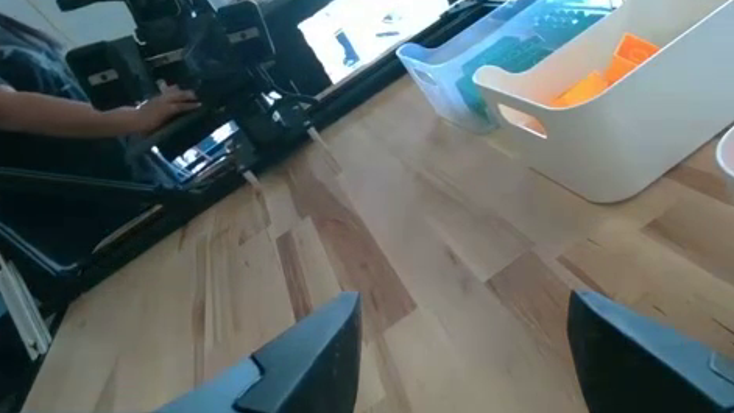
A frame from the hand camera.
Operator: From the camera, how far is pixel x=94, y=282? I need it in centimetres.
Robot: ~75.5 cm.
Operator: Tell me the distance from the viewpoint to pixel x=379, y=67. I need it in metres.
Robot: ~0.791 m.
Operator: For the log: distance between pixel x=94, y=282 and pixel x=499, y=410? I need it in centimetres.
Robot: ~67.7 cm.
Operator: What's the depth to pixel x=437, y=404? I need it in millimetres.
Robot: ~275 mm.
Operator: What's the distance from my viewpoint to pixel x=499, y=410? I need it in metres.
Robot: ~0.250 m.
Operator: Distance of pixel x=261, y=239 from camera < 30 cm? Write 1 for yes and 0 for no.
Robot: 0
